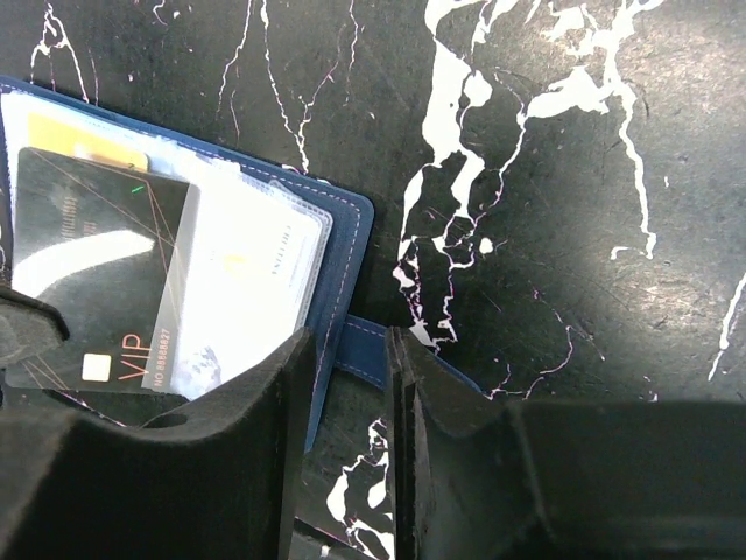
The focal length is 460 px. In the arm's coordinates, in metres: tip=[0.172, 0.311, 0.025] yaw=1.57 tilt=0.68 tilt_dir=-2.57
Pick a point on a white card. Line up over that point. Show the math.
White card: at (251, 274)
Going straight down, the gripper lands at: (361, 324)
Error right in the image ≈ -0.039 m
Error up in the image ≈ 0.016 m
Image right, in the arm's axes = (cos(yaw), sin(yaw)) = (cos(1.57), sin(1.57)) = (0.001, 1.000)
Image up, in the arm's axes = (-sin(yaw), cos(yaw)) = (-1.000, 0.001)
Move = error right · image right + error up · image up = -0.039 · (0.001, 1.000) + 0.016 · (-1.000, 0.001) = (-0.016, -0.039) m
Goal = tip + move = (0.172, 0.311) + (-0.016, -0.039) = (0.156, 0.272) m
Length of the move = √((-0.016)² + (-0.039)²) = 0.042 m
Lined up to begin with (within 0.02 m)? 0.042 ≥ 0.02, so no
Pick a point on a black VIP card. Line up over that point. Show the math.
Black VIP card: at (99, 280)
Going straight down, the gripper lands at: (361, 324)
Error right in the image ≈ -0.090 m
Error up in the image ≈ 0.013 m
Image right, in the arm's axes = (cos(yaw), sin(yaw)) = (cos(1.57), sin(1.57)) = (0.001, 1.000)
Image up, in the arm's axes = (-sin(yaw), cos(yaw)) = (-1.000, 0.001)
Move = error right · image right + error up · image up = -0.090 · (0.001, 1.000) + 0.013 · (-1.000, 0.001) = (-0.013, -0.090) m
Goal = tip + move = (0.172, 0.311) + (-0.013, -0.090) = (0.159, 0.221) m
Length of the move = √((-0.013)² + (-0.090)²) = 0.091 m
Lined up to begin with (within 0.02 m)? 0.091 ≥ 0.02, so no
